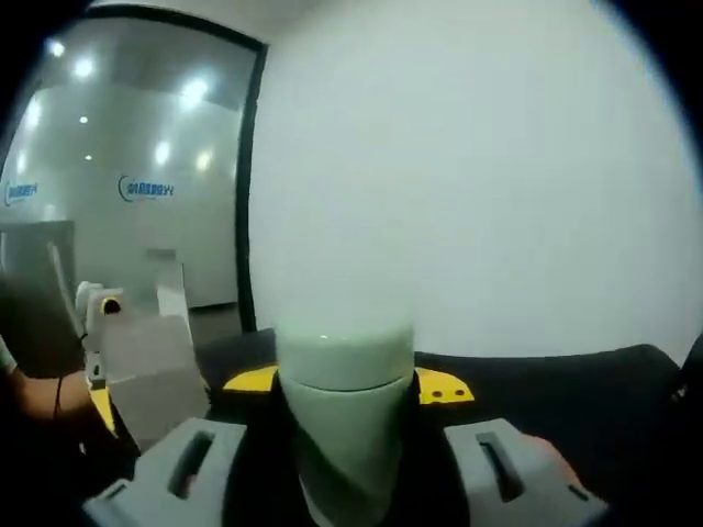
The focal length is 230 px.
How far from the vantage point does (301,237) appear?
0.733 meters

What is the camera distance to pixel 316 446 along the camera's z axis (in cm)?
7.6

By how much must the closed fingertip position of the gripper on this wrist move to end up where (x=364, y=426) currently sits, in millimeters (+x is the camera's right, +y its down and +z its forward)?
(-6, 8, -55)

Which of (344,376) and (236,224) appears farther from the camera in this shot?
(236,224)

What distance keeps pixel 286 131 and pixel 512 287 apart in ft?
2.901

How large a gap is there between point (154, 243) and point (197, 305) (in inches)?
11.78

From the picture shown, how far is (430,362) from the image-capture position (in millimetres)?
449

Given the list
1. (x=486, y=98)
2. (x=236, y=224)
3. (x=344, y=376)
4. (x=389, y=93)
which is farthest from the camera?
(x=236, y=224)

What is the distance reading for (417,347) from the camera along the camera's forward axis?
0.524 metres

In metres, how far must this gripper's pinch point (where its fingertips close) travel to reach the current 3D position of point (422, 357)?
0.420

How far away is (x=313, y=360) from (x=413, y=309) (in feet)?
1.612

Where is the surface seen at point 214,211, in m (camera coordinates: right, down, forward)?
(-0.553, -0.211, 0.822)

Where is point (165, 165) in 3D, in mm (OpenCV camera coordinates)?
(-703, -372, 619)

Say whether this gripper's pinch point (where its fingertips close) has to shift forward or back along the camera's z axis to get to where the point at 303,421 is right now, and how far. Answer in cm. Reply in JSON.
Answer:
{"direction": "back", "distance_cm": 5.1}

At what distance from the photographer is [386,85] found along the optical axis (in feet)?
1.713

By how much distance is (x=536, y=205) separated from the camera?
35.4 centimetres

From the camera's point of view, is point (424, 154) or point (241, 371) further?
point (424, 154)

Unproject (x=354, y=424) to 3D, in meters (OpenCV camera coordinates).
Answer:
(0.002, 0.061, 0.072)

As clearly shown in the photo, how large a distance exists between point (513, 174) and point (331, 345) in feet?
1.687

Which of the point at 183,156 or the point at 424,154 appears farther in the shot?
the point at 183,156

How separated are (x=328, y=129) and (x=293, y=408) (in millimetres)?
746

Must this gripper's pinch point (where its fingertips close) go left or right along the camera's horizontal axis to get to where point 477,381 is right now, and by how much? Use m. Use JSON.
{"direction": "right", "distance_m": 0.219}

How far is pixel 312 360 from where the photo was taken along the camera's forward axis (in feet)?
0.241

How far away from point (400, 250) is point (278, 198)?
499mm

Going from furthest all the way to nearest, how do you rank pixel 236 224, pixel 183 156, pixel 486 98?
pixel 236 224, pixel 183 156, pixel 486 98

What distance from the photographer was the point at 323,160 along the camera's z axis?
66.5 cm

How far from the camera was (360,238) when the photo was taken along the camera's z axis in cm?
60.5
